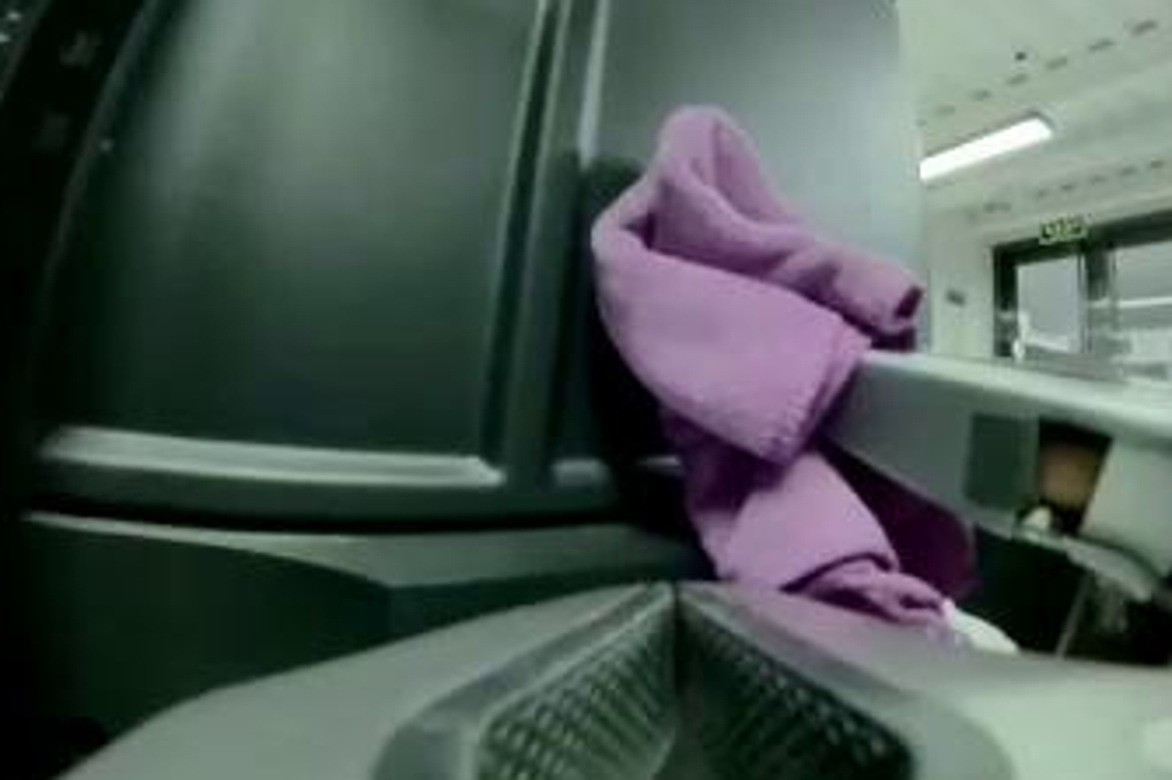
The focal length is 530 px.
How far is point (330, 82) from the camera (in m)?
0.128
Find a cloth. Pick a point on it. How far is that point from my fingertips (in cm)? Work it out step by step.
Where the fingertips would meet: at (695, 568), depth ~ 11.0 cm
Cloth: at (757, 358), depth ~ 13.2 cm
Forward = object depth - fingertip depth = 13.2 - 11.0 = 2.2 cm
Right of the fingertips ~ 1.7 cm
Down from the fingertips ~ -4.5 cm
Total distance = sqrt(forward**2 + right**2 + down**2) = sqrt(2.2**2 + 1.7**2 + (-4.5)**2) = 5.3 cm
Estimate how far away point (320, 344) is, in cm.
12.4
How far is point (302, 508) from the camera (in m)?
0.112
